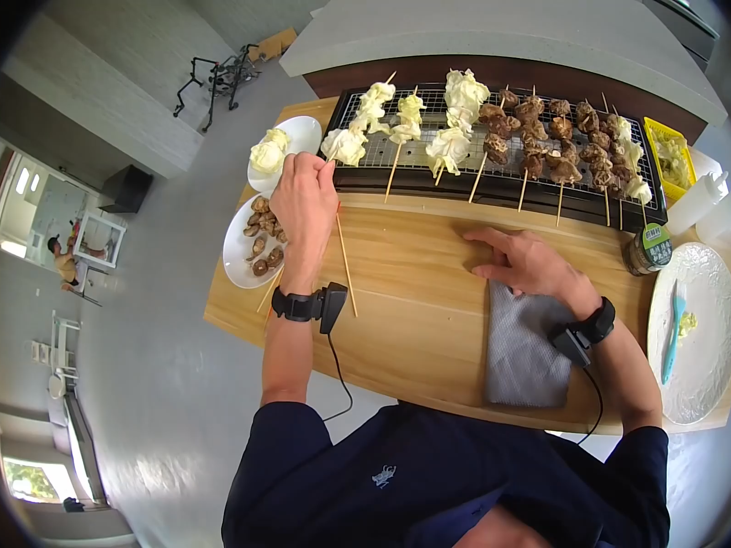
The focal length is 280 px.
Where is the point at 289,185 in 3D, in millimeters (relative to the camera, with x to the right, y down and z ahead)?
(-93, -108, 322)

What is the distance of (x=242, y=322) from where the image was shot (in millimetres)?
528

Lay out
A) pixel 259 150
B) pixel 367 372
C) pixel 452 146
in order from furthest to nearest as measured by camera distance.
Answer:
pixel 259 150 > pixel 367 372 > pixel 452 146

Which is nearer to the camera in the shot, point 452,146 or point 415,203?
point 452,146

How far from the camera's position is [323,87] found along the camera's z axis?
0.655 metres

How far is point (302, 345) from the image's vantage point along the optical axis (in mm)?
372

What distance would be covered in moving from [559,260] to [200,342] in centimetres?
204.5

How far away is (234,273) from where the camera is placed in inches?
20.95

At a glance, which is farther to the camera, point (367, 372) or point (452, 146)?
point (367, 372)

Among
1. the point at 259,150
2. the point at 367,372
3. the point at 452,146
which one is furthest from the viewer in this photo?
the point at 259,150

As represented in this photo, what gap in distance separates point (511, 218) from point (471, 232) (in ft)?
0.269

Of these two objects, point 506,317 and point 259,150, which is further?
point 259,150

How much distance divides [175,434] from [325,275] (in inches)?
90.38

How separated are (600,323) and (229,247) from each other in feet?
2.157

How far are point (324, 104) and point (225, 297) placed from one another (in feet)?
1.700

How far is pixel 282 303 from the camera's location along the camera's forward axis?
34.7 cm

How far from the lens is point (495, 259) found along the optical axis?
36.9 cm

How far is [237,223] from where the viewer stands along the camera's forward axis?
56.0 centimetres

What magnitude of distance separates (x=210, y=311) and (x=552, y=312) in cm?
66.5

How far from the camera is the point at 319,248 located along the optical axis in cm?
34.5

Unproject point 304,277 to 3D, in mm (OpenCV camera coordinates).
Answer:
(-76, 5, 347)

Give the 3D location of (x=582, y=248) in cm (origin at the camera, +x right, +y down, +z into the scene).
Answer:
(32.3, -3.8, 32.8)

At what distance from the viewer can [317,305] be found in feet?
1.224
